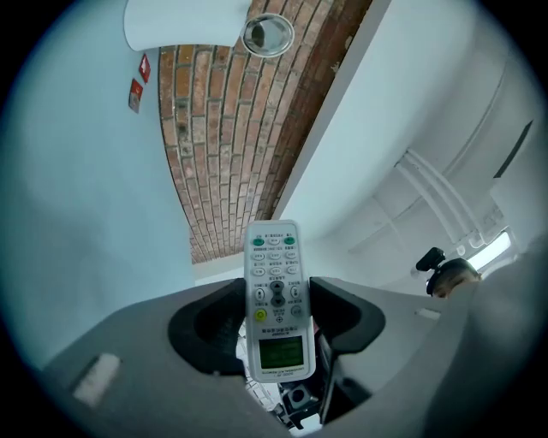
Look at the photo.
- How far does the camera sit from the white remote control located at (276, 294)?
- 8.1 centimetres
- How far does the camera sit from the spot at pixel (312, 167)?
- 68.5 centimetres
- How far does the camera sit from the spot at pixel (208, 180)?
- 62.5 centimetres
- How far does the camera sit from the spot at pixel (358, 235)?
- 222.7 centimetres
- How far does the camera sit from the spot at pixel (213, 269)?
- 141.5 centimetres
